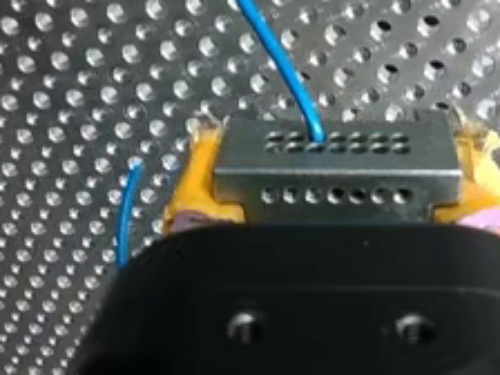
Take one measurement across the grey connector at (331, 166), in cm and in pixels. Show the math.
Physical span ≈ 4.2 cm
Endpoints: (215, 166), (458, 166)
Span in pixels = 458 − 215 = 243 px
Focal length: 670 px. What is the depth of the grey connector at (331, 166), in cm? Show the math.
Distance = focal length × physical span ÷ span in pixels = 670 × 4.2 ÷ 243 = 11.6 cm
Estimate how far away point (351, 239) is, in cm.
8.7
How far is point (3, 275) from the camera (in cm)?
41.8
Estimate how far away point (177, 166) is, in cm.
34.1
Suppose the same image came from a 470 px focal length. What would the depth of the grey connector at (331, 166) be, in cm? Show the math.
Distance = focal length × physical span ÷ span in pixels = 470 × 4.2 ÷ 243 = 8.1 cm
